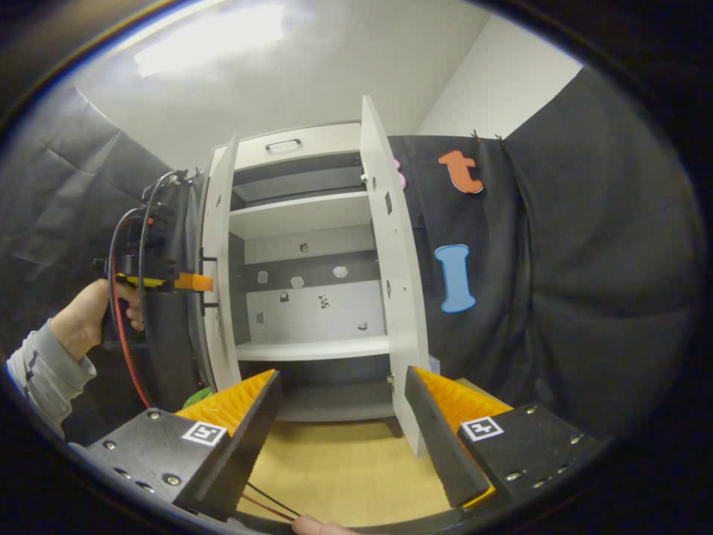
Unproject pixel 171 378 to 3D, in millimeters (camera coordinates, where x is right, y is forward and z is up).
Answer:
(-725, 626, -497)

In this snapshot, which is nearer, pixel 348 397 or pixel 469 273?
pixel 348 397

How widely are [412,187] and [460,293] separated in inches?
20.99

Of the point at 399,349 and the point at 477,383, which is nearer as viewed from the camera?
the point at 399,349

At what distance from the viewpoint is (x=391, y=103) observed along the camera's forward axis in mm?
1595

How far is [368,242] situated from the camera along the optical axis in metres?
0.853

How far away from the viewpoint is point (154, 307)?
0.637 metres

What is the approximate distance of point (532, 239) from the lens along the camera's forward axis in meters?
0.833

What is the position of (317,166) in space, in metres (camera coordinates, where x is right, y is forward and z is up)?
(-0.117, 0.675, 0.357)

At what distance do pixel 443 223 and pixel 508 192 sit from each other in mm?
392

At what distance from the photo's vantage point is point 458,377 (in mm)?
864

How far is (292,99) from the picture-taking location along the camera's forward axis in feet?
4.578

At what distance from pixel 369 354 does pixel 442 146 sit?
3.590 ft

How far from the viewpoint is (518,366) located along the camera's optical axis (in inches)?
32.61

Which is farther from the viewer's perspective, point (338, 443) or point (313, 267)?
point (313, 267)

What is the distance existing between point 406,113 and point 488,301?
1.973 m

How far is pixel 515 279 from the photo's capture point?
85.0 centimetres

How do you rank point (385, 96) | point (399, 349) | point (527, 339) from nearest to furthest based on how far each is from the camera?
point (399, 349) → point (527, 339) → point (385, 96)

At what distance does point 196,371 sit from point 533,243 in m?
1.522

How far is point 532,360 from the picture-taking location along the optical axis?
773mm

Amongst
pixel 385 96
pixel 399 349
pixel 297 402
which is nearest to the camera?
pixel 399 349

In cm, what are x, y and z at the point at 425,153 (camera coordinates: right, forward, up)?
(33.6, 98.6, 61.7)

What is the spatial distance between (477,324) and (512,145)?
1.006m
